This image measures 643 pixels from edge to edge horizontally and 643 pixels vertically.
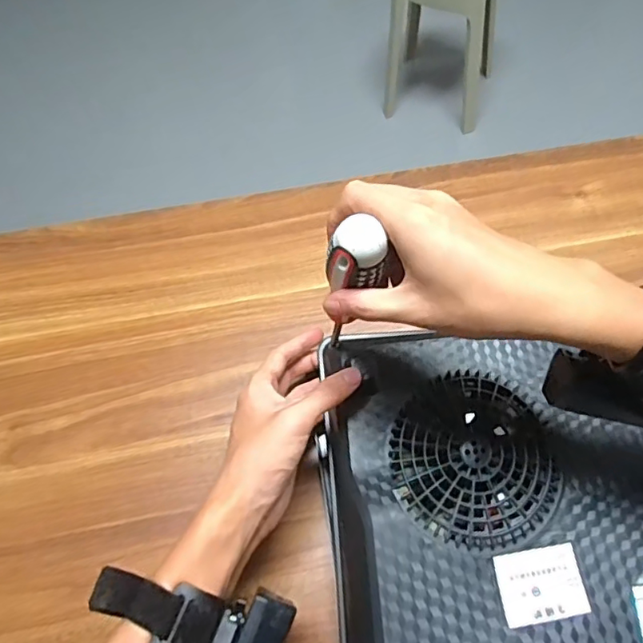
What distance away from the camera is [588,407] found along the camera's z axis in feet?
1.088

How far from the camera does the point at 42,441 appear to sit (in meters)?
0.520

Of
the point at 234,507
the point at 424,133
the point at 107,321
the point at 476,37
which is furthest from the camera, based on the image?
the point at 424,133

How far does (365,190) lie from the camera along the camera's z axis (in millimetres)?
302

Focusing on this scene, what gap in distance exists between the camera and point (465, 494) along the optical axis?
0.395 m

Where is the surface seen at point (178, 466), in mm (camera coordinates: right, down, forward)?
(-117, 119, 499)

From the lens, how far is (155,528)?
1.576ft

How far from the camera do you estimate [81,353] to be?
1.805 ft

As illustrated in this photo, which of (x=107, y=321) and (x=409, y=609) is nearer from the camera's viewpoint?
(x=409, y=609)

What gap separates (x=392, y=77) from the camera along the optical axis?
150.0 cm

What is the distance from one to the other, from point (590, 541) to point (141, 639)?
0.934 ft

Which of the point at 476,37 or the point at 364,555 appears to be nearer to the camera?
the point at 364,555

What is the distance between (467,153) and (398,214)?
1.641 m

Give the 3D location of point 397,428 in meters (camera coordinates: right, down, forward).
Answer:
(0.059, 0.079, 0.422)

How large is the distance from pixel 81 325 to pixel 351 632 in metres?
0.366

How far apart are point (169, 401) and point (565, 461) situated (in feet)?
1.119

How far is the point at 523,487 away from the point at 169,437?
11.81 inches

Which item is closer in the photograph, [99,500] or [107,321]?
[99,500]

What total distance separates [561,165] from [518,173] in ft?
0.178

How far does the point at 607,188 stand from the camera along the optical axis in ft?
1.846

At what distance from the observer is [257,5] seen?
2417 mm

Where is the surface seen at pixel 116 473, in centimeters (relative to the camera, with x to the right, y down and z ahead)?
(-16.9, 12.4, 50.3)

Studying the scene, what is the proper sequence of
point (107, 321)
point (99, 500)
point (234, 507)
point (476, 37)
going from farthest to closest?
1. point (476, 37)
2. point (107, 321)
3. point (99, 500)
4. point (234, 507)
